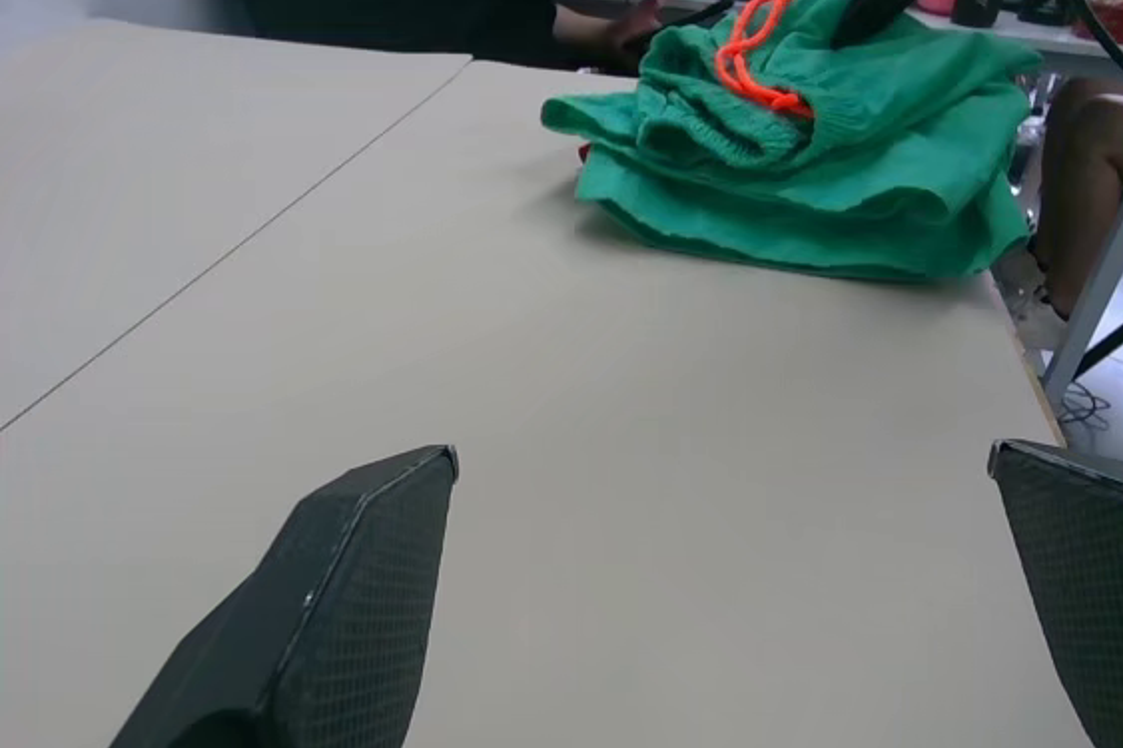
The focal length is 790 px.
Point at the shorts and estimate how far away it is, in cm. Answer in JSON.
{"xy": [798, 148], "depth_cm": 40.7}
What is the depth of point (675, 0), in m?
0.949
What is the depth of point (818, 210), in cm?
39.4
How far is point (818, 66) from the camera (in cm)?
44.4
